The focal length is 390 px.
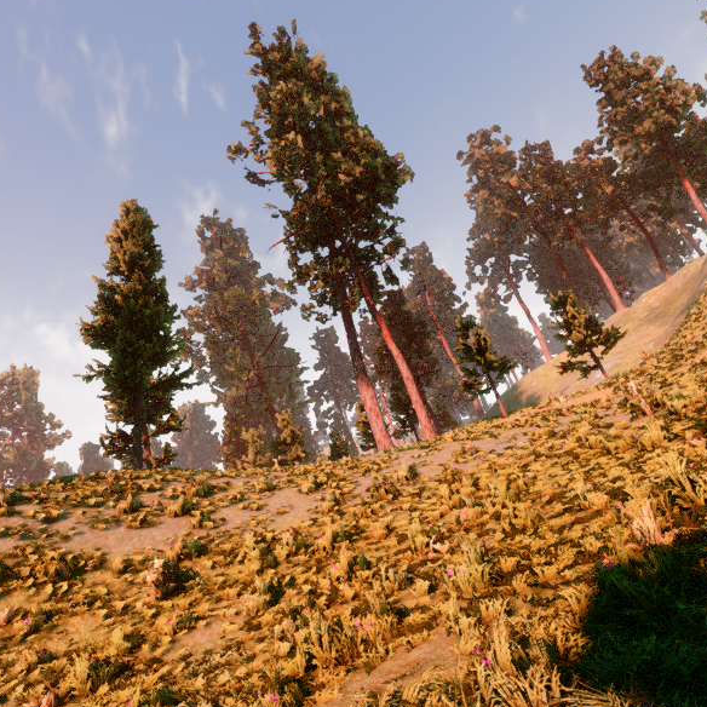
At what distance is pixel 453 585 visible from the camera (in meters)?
4.26

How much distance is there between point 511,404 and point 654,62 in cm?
4619

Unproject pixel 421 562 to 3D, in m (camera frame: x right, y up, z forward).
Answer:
(0.99, -3.01, 5.58)

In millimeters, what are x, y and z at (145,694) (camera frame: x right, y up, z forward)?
(-2104, -3453, 3939)

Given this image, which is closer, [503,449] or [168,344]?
[503,449]

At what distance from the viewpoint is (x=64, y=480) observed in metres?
12.6

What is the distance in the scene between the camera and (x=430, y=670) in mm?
2790

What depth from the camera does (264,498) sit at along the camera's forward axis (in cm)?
1177

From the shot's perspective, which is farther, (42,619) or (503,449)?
(503,449)

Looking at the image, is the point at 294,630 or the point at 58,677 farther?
the point at 58,677

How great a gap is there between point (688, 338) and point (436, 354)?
4985 centimetres

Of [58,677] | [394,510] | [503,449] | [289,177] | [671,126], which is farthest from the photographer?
[671,126]

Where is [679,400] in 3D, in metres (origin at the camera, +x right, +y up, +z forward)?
(6.68, -0.95, 7.90)

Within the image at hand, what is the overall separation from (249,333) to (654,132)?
214ft

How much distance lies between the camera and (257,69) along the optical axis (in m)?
38.0

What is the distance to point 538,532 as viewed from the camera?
487 centimetres

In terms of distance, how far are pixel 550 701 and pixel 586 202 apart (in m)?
70.9

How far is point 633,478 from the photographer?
5161 mm

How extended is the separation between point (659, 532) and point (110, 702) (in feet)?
18.1

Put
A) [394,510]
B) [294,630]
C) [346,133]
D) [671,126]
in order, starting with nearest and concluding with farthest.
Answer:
[294,630] → [394,510] → [346,133] → [671,126]

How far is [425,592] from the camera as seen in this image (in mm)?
4534

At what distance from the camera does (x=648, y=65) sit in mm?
46873

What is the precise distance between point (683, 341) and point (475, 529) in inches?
757
